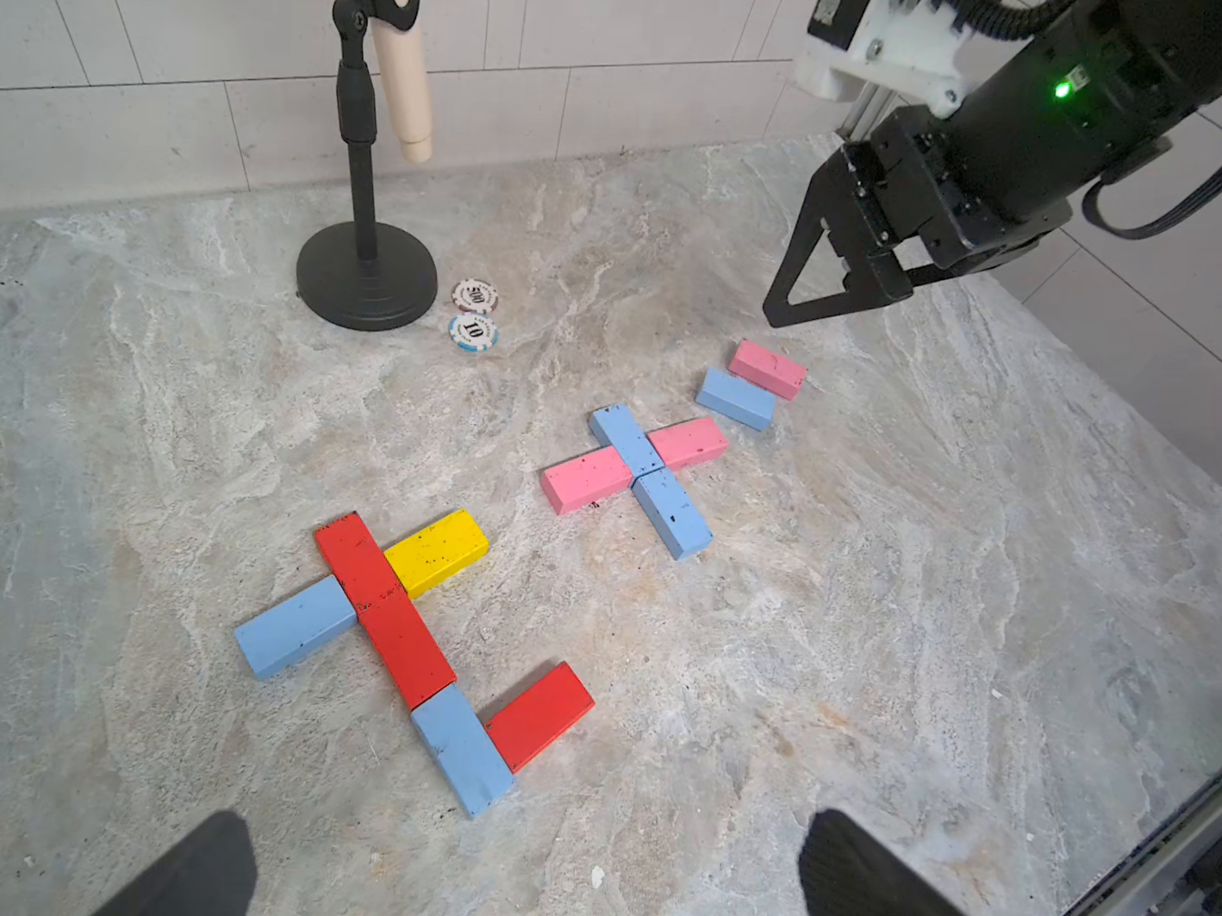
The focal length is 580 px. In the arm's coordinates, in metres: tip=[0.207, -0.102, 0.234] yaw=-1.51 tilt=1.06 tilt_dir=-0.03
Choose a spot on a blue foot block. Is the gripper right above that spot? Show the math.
Blue foot block: at (458, 740)
Spot straight below the gripper: (452, 880)
Gap right in the image ~ -0.001 m
Gap up in the image ~ 0.059 m
Image right, in the arm's axes = (cos(yaw), sin(yaw)) = (cos(-1.51), sin(-1.51)) = (0.061, -0.998)
Image up, in the arm's axes = (-sin(yaw), cos(yaw)) = (0.998, 0.061)
Move = gap right * image right + gap up * image up = -0.001 * (0.061, -0.998) + 0.059 * (0.998, 0.061) = (0.059, 0.005) m
New position = tip + move = (0.207, -0.102) + (0.059, 0.005) = (0.266, -0.097) m
Distance to move = sqrt(0.059**2 + 0.005**2) = 0.059 m
Lined up (within 0.02 m)? 0.059 >= 0.02, so no
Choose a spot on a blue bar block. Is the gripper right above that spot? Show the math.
Blue bar block: at (659, 492)
Spot straight below the gripper: (452, 880)
Gap right in the image ~ 0.131 m
Gap up in the image ~ 0.221 m
Image right, in the arm's axes = (cos(yaw), sin(yaw)) = (cos(-1.51), sin(-1.51)) = (0.061, -0.998)
Image up, in the arm's axes = (-sin(yaw), cos(yaw)) = (0.998, 0.061)
Move = gap right * image right + gap up * image up = 0.131 * (0.061, -0.998) + 0.221 * (0.998, 0.061) = (0.229, -0.117) m
New position = tip + move = (0.207, -0.102) + (0.229, -0.117) = (0.436, -0.219) m
Distance to move = sqrt(0.229**2 + (-0.117)**2) = 0.257 m
Lined up (within 0.02 m)? 0.257 >= 0.02, so no
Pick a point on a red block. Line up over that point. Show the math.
Red block: at (389, 618)
Spot straight below the gripper: (452, 880)
Gap right in the image ~ -0.046 m
Gap up in the image ~ 0.121 m
Image right, in the arm's axes = (cos(yaw), sin(yaw)) = (cos(-1.51), sin(-1.51)) = (0.061, -0.998)
Image up, in the arm's axes = (-sin(yaw), cos(yaw)) = (0.998, 0.061)
Move = gap right * image right + gap up * image up = -0.046 * (0.061, -0.998) + 0.121 * (0.998, 0.061) = (0.118, 0.053) m
New position = tip + move = (0.207, -0.102) + (0.118, 0.053) = (0.325, -0.049) m
Distance to move = sqrt(0.118**2 + 0.053**2) = 0.129 m
Lined up to begin with (within 0.02 m)? 0.129 >= 0.02, so no
